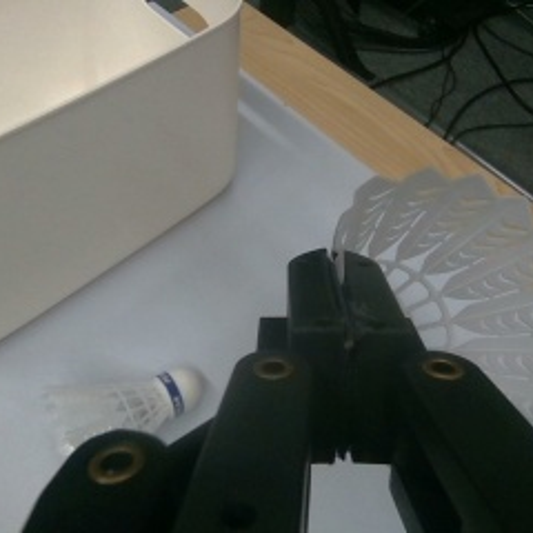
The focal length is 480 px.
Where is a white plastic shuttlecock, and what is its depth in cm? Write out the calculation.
Position in the image: (94, 409)
Opposite edges: (57, 420), (198, 399)
Size in the image = sqrt((198 - 57)^2 + (420 - 399)^2) = 143 px
Actual size: about 7.6 cm
Depth = focal length * actual size / size in the image = 480 * 7.6 / 143 = 25.5 cm
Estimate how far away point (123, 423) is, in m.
0.241
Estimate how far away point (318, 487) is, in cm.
26.9
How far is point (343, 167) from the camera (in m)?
0.392
